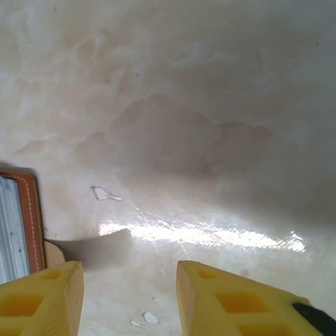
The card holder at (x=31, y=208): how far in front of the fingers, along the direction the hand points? ~63 mm
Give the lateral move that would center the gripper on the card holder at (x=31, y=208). left: 55 mm
